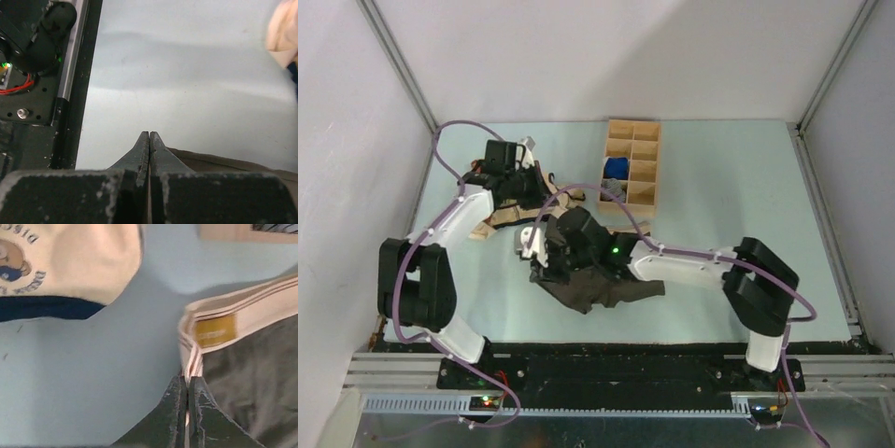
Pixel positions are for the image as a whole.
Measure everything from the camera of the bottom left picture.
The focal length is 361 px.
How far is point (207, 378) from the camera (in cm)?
29.9
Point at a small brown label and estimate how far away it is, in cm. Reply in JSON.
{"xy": [216, 331], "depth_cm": 29.8}
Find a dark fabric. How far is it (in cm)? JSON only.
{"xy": [270, 375], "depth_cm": 34.7}
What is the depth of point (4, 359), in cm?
22.5
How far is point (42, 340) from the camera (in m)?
0.235
